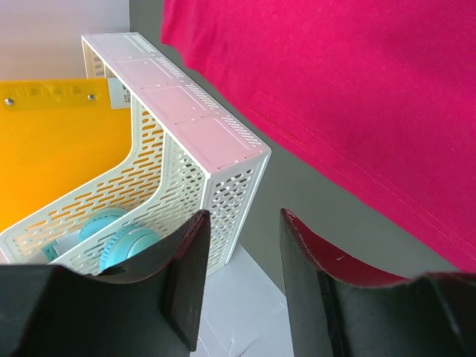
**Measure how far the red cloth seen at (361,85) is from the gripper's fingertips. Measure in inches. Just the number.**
6.0

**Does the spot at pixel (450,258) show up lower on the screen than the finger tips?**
yes

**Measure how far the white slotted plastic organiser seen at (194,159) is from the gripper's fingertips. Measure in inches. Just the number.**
6.1

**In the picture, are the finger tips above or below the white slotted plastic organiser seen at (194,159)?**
below

